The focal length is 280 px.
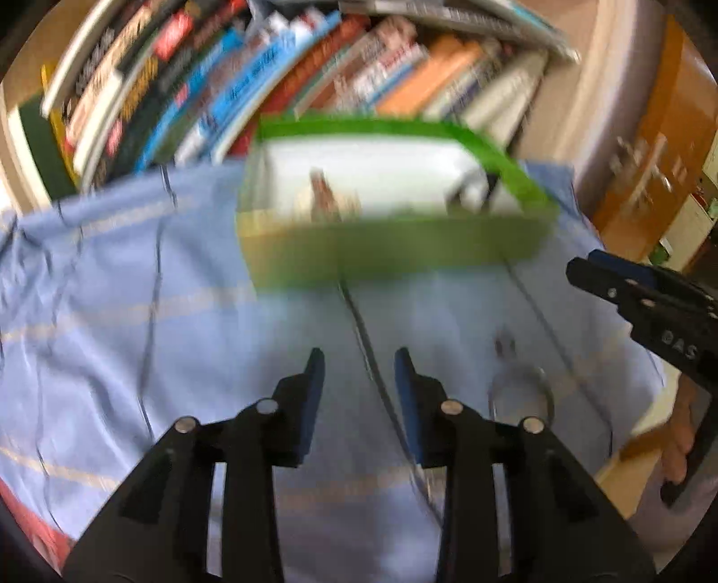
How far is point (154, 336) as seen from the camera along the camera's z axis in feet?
0.570

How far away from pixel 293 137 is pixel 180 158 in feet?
0.509

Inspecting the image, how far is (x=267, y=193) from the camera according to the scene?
28.8cm

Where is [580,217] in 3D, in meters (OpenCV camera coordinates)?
(0.329, -0.101, 0.303)

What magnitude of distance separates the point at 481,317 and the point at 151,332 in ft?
0.895

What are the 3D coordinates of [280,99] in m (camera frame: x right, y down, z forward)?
(-0.090, -0.214, 0.255)

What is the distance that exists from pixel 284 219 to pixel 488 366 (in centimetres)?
17.7

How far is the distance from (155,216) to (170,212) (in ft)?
0.074

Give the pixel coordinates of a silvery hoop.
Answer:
(523,397)

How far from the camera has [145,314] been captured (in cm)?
18.4

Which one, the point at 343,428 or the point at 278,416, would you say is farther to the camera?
the point at 343,428

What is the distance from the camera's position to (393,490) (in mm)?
131

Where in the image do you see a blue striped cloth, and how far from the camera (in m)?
(135, 292), 0.195 m

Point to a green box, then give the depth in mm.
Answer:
(395,245), 191 mm

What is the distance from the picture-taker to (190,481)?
1.73 inches

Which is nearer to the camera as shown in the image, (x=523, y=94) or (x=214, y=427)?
(x=214, y=427)

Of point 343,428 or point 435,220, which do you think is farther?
point 435,220

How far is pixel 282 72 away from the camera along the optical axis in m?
0.221

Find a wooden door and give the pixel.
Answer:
(651, 157)

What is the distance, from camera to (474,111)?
311mm

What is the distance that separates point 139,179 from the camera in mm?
234
